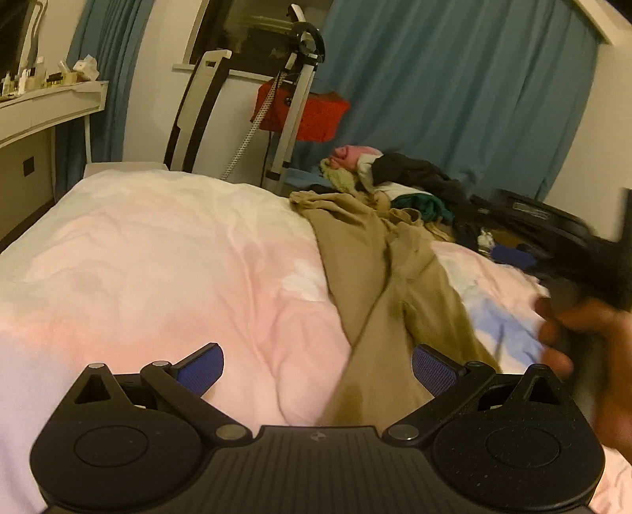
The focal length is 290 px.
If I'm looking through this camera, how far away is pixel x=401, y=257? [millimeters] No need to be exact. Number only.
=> 441
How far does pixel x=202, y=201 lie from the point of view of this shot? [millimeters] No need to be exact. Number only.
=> 401
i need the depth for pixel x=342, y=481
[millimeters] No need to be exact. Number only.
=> 46
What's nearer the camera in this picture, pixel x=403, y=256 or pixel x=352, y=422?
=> pixel x=352, y=422
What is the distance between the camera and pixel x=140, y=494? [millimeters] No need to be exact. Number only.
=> 36
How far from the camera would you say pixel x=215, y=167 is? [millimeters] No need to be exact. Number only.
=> 1422
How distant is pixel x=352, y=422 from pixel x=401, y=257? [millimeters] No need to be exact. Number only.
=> 286
